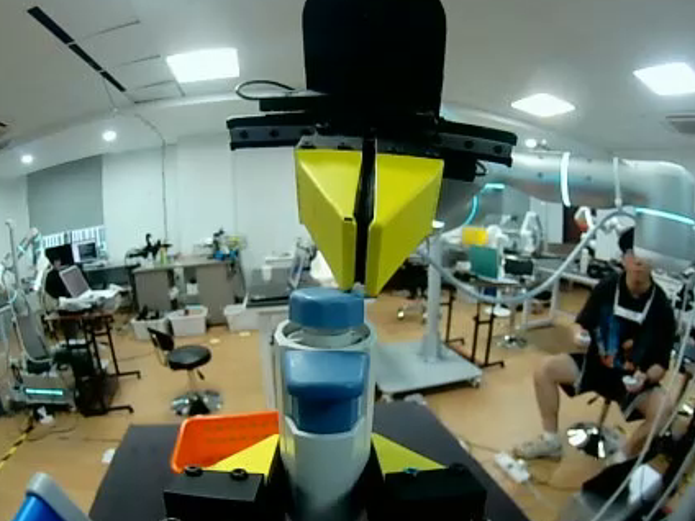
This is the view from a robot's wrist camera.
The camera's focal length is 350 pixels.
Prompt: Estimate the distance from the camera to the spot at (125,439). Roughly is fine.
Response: 0.5 metres.

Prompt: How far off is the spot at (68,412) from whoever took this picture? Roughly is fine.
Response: 1.7 metres.

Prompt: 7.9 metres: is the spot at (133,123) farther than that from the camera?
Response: No.

